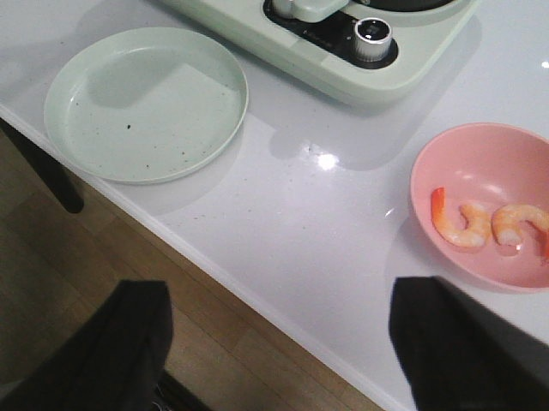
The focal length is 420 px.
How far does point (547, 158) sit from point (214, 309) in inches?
35.39

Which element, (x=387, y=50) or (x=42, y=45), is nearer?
(x=387, y=50)

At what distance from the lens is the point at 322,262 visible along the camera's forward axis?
13.29 inches

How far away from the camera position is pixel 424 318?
0.092 metres

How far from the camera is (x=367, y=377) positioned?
0.297 meters

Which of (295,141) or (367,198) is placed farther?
(295,141)

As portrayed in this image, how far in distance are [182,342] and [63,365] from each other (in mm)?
1049

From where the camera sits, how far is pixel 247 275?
13.08 inches

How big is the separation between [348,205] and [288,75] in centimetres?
15.5

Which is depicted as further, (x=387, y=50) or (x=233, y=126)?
(x=233, y=126)

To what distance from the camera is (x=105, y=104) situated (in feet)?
1.337

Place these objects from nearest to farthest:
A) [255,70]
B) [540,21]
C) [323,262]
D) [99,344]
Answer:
[99,344] → [323,262] → [255,70] → [540,21]

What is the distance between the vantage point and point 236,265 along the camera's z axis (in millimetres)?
336

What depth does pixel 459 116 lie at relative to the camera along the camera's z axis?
1.334 ft

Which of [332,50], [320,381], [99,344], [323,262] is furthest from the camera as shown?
[320,381]

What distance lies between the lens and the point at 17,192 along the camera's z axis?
127.2cm

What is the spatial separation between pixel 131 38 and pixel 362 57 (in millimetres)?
236

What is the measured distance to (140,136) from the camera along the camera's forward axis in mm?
389

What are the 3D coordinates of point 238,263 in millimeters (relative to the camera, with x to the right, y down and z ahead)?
(-27, 54, 337)

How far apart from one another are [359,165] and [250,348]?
2.558ft

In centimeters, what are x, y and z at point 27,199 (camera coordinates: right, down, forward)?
(-72.5, 1.1, 126.1)

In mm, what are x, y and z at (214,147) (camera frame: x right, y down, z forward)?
(-52, -43, 381)

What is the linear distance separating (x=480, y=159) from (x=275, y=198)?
170 millimetres
